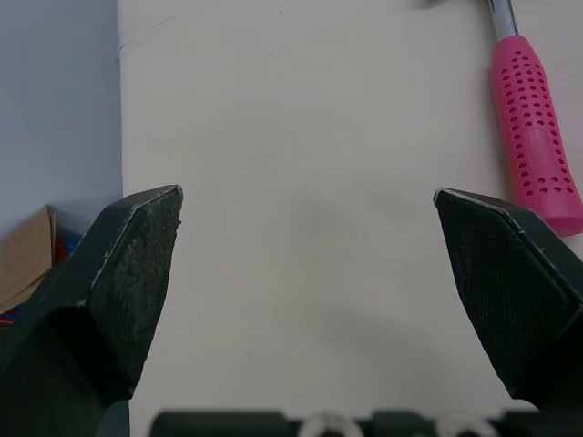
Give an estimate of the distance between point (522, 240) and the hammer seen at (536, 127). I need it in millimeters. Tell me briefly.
Approximately 118 mm.

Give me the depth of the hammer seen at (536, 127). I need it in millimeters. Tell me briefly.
Depth: 154 mm.

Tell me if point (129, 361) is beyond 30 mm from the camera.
Yep

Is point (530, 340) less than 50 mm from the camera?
Nope

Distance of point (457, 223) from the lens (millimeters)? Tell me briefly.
About 87 mm.

